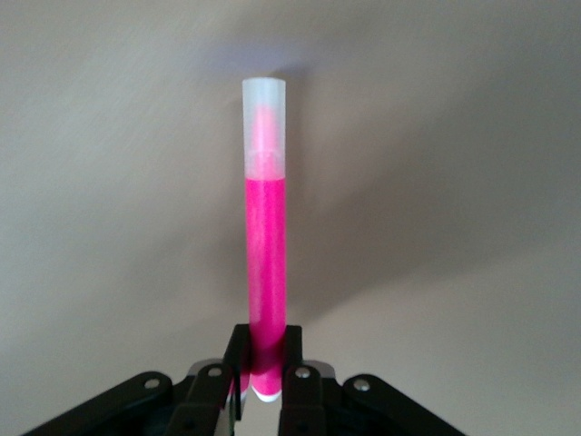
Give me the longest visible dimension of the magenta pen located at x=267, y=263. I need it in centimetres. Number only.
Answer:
12.6
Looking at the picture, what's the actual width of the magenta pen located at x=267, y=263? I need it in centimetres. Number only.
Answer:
1.5
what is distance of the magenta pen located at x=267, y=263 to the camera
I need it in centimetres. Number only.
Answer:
13.2
